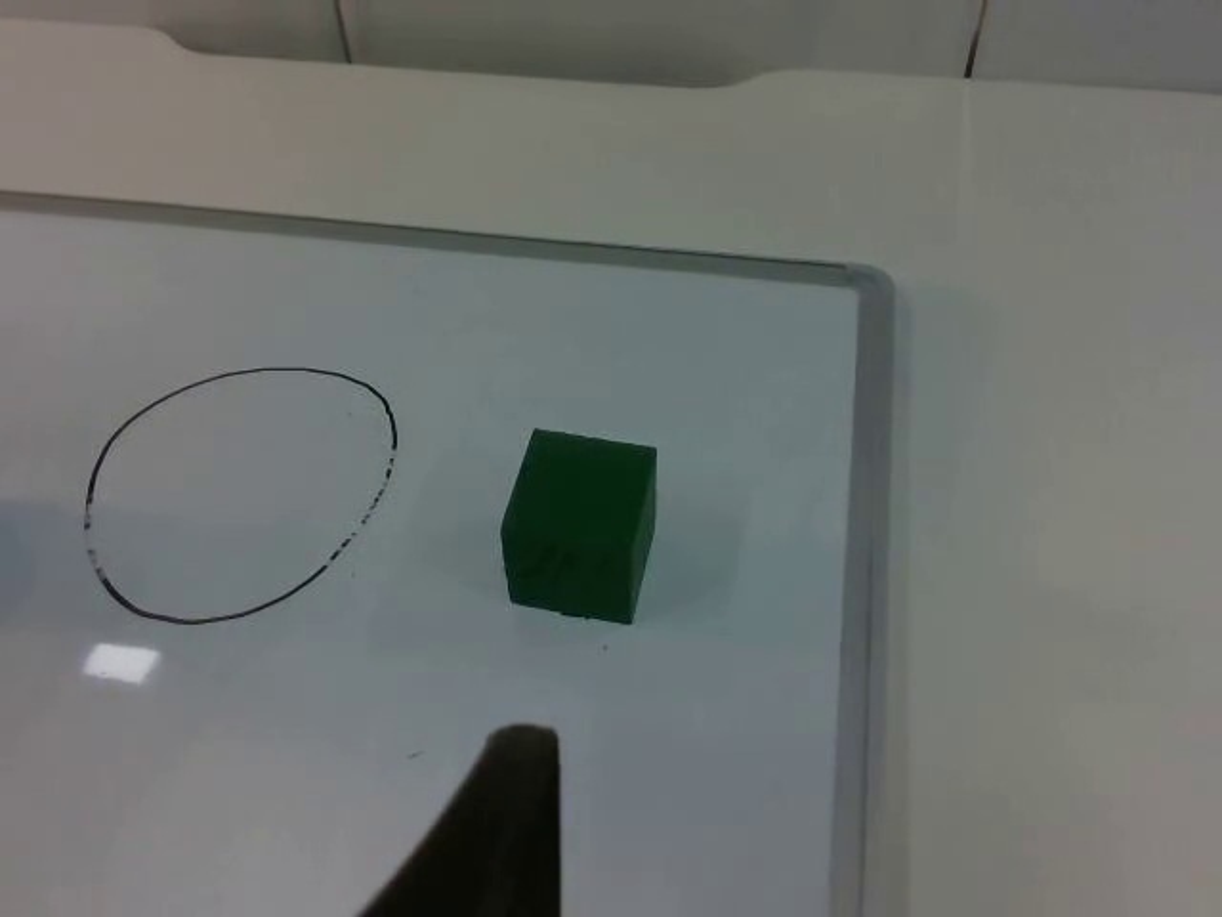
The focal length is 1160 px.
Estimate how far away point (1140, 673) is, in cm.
41.9
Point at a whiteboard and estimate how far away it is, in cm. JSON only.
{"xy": [252, 765], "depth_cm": 40.3}
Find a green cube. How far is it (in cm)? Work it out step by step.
Location: (583, 505)
Opposite edges: (564, 614), (591, 440)
Span in pixels = √((591 - 564)² + (614 - 440)²) = 176 px
Physical span ≈ 6.6 cm
Depth = focal length · physical span / span in pixels = 1160 · 6.6 / 176 = 43.5 cm
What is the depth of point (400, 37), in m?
0.761
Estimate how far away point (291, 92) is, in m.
0.701
